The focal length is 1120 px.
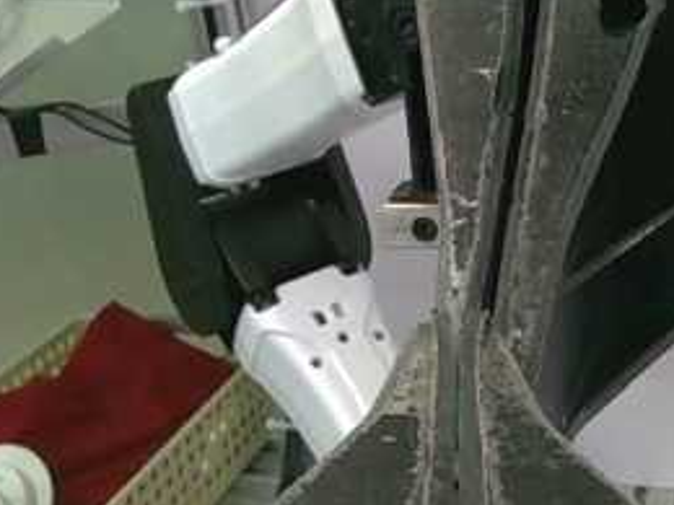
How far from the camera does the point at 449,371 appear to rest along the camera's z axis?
12.4 centimetres

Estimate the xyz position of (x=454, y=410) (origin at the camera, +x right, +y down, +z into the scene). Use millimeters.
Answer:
(12, 16, 111)

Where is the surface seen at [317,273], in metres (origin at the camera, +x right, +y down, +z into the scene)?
(-0.007, 0.010, 0.538)

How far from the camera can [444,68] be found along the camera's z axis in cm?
18.0

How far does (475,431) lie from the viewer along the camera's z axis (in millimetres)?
105

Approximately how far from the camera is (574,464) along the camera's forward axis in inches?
3.71

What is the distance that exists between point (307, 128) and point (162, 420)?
50.4cm

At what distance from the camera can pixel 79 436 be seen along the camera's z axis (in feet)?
2.873

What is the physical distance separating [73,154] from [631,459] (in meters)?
0.535

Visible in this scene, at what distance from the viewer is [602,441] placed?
791 mm

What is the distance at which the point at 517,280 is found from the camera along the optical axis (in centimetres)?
16.1

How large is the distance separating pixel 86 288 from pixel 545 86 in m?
0.914

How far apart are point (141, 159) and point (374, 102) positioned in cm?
18.3

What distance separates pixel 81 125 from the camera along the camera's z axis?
0.760 metres

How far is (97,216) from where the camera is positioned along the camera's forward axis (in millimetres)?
1012

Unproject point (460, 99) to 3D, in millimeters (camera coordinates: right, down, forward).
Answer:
(20, -24, 178)
